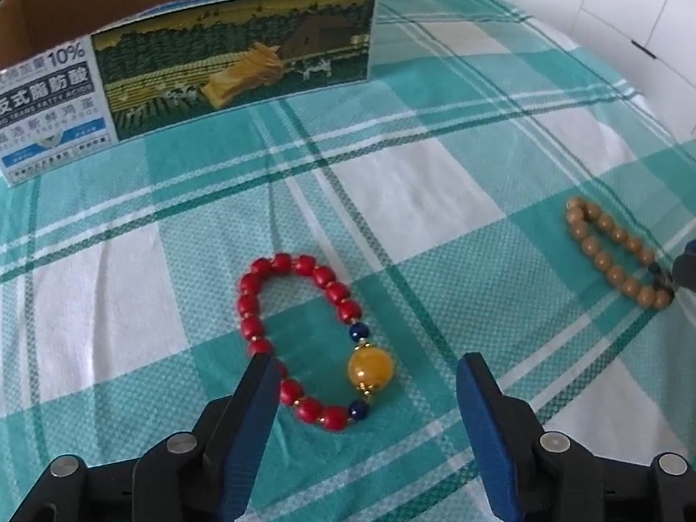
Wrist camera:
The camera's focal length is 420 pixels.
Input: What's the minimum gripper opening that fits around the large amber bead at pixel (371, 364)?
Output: 1.7 centimetres
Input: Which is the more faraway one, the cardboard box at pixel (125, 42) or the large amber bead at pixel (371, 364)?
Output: the cardboard box
